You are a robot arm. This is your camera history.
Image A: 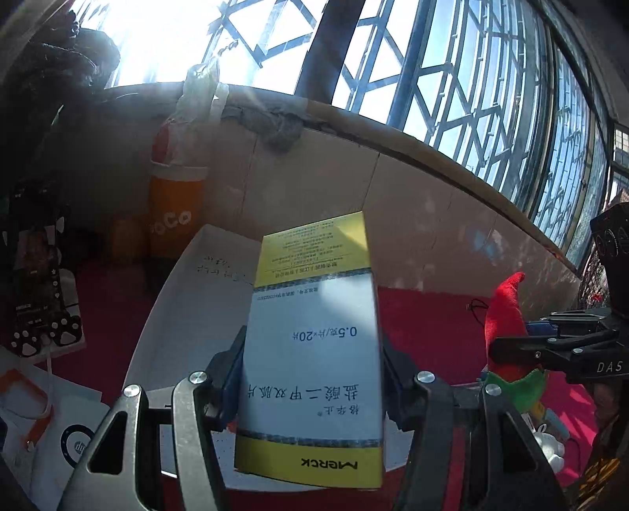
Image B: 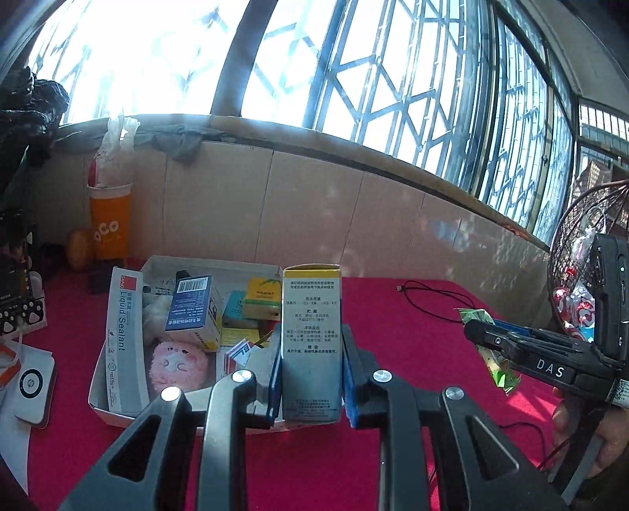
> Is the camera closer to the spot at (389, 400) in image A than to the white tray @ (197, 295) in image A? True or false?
True
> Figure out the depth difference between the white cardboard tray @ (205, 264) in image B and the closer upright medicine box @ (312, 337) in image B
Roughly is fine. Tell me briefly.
Close to 315 mm.
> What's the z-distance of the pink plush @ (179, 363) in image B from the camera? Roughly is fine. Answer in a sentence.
The pink plush @ (179, 363) in image B sits about 200 mm away.
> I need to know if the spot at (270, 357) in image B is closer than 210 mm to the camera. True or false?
True
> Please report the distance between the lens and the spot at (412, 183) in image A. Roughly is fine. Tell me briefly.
Looks like 401 mm.
